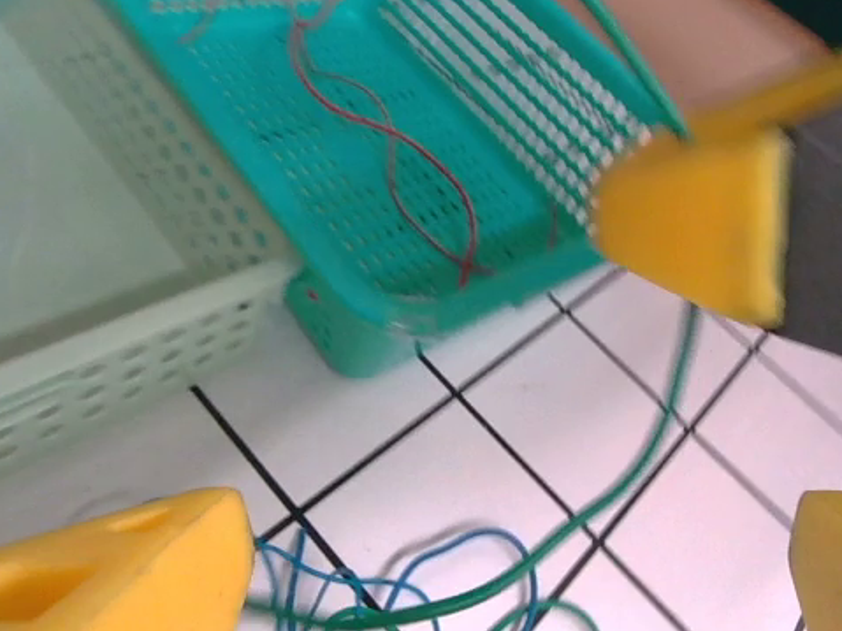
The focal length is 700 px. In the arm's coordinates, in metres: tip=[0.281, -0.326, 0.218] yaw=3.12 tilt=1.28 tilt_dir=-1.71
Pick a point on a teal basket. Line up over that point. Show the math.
Teal basket: at (533, 239)
Spot straight below the gripper: below the picture
Gap right in the picture ≈ 0.088 m
Gap up in the picture ≈ 0.291 m
Picture right, in the arm's axes = (cos(yaw), sin(yaw)) = (cos(3.12), sin(3.12)) = (-1.000, 0.022)
Picture up, in the arm's axes = (-sin(yaw), cos(yaw)) = (-0.022, -1.000)
Move = gap right · picture right + gap up · picture up = 0.088 · (-1.000, 0.022) + 0.291 · (-0.022, -1.000) = (-0.094, -0.289) m
Target = tip + move = (0.281, -0.326) + (-0.094, -0.289) = (0.187, -0.615) m
Distance to move = √((-0.094)² + (-0.289)²) = 0.304 m
Lined up before moving (within 0.02 m)? 0.304 ≥ 0.02, so no
